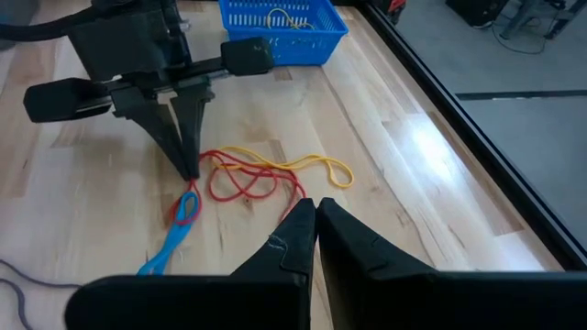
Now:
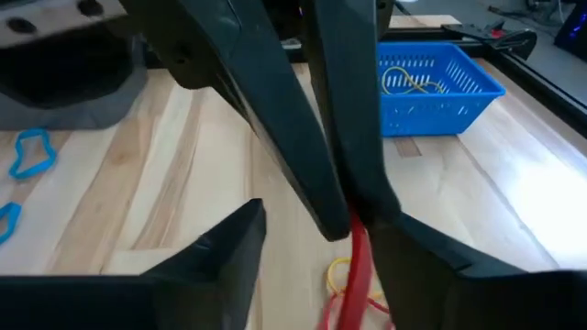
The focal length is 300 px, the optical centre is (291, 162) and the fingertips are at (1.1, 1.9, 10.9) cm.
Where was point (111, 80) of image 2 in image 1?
out of view
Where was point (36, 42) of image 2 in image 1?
out of view
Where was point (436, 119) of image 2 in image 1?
[302, 51]
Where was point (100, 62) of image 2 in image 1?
out of view
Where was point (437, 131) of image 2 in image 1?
[306, 62]
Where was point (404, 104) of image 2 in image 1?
[276, 37]
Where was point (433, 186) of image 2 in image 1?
[296, 100]
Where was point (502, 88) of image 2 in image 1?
[347, 28]
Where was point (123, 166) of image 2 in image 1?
[30, 84]
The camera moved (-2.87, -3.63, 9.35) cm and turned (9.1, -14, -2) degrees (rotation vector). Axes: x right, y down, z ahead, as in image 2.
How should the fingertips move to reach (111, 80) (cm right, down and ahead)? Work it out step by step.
In image 1: out of view, so can't triangulate
Depth ~ 10.8 cm
Right of the camera = (x - centre x) * depth / focal length = (111 - 291) * 10.8 / 300 = -6.5 cm
Down from the camera = (y - centre y) * depth / focal length = (80 - 162) * 10.8 / 300 = -3.0 cm
Offset = (right, down, depth) - fingertips = (-6.5, -3.0, 10.8) - (1.1, 1.9, 10.9) = (-7.6, -4.9, -0.1) cm
Would closing now pinch that exact spot? no
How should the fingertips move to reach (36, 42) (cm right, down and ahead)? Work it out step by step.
In image 1: out of view, so can't triangulate
Depth ~ 9.0 cm
Right of the camera ~ -7.8 cm
Down from the camera ~ -3.7 cm
Offset = (right, down, depth) - fingertips = (-7.8, -3.7, 9.0) - (1.1, 1.9, 10.9) = (-8.9, -5.6, -1.9) cm
Would closing now pinch that exact spot? no
